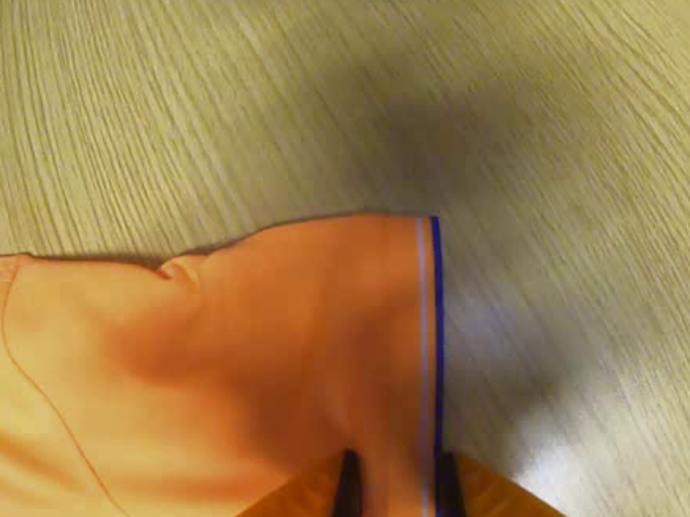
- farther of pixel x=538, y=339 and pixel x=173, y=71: pixel x=173, y=71
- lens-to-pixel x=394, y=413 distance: 13.5 centimetres
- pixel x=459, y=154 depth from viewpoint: 14.3 centimetres
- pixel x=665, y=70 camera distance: 13.4 centimetres
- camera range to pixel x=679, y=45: 13.4 centimetres
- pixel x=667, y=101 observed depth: 13.4 centimetres
